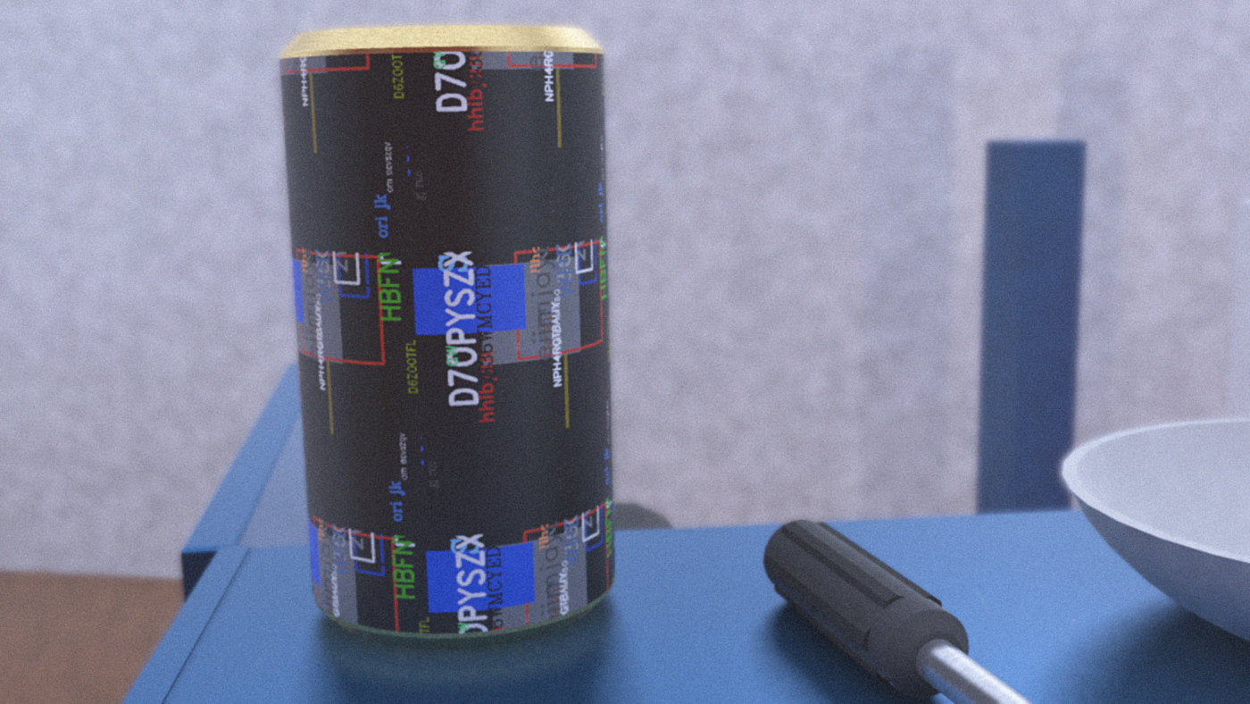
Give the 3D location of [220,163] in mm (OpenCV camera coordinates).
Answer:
(-1188, -551, 4033)

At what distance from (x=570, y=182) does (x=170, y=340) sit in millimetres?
4132

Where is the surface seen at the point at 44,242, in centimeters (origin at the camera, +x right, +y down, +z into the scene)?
(-176.7, -33.3, 418.4)

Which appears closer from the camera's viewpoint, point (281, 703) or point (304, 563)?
point (281, 703)

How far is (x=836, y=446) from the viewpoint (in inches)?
151.50

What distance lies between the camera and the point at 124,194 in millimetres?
4107

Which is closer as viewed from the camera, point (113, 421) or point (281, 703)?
point (281, 703)

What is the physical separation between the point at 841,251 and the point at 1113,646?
352.7cm

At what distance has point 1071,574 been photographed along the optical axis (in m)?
0.312

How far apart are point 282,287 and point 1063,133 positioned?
2.242 meters

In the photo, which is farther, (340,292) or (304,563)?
(304,563)

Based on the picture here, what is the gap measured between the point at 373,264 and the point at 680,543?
11.9 centimetres

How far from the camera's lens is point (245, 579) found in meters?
0.319

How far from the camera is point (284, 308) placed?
4.079 m

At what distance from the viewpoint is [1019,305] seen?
8.478 feet

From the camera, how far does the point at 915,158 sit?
3667 millimetres

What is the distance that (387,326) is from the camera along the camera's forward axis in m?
0.261
